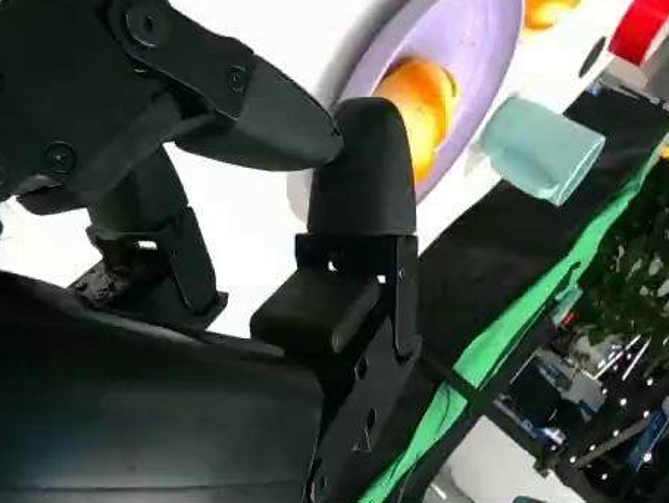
<question>Work out how far the plate at pixel <474, 19> is from the spot at <421, 80>. Use meters. Just the number.</question>
<answer>0.08</answer>
<question>Tell me how far into the scene the plate at pixel <474, 19> sits, measured from the camera. Use meters. Just the number.</question>
<answer>0.37</answer>
<question>In this picture, how far from the camera is the spot at <662, 306>? Use meters. Just the number.</question>
<answer>4.12</answer>
<question>Along the viewing direction, how far away is the spot at <582, 75>? Use meters. Just the number.</question>
<answer>0.74</answer>
<question>Under 0.8 m from the camera, the spot at <284, 237>?</question>
<answer>Yes.</answer>
<question>Check whether the distance from the camera to the spot at <538, 13> exceeds 0.7 m.</question>
<answer>No.</answer>
